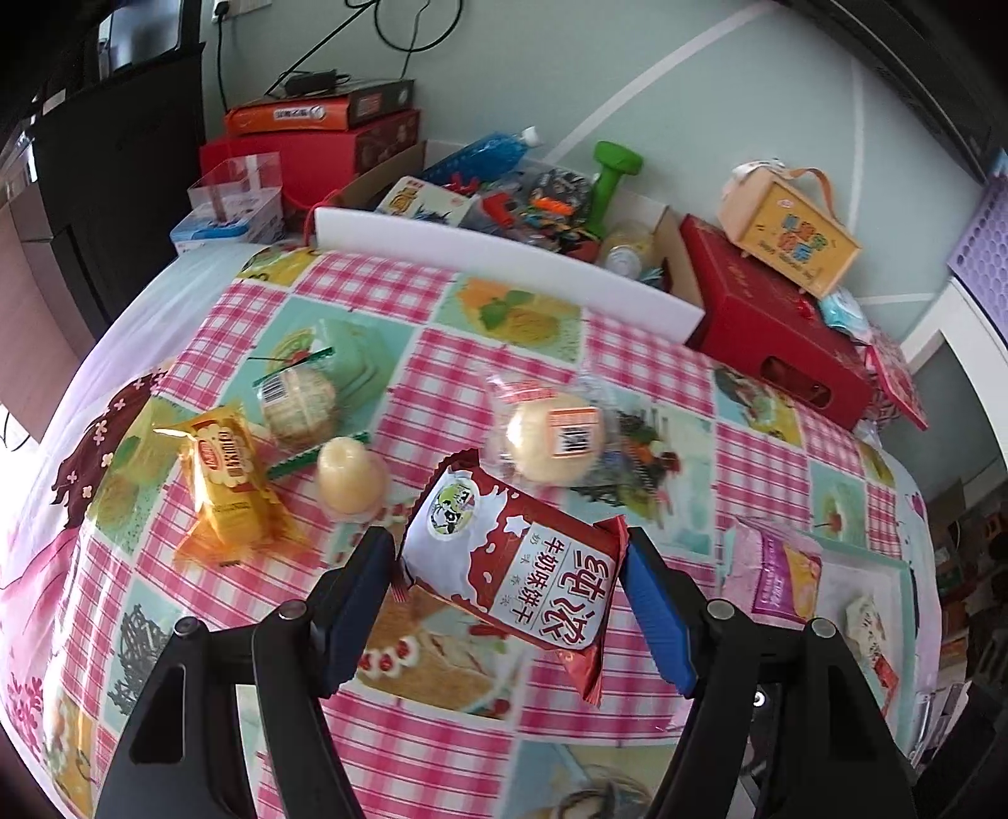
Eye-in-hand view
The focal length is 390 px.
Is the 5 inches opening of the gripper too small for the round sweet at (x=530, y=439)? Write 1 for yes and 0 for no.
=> 0
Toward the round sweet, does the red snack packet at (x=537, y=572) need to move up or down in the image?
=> Up
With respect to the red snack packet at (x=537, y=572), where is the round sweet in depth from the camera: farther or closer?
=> Farther
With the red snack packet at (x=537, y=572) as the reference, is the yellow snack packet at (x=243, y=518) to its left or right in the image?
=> Left
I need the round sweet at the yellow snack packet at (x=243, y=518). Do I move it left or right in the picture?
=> Left
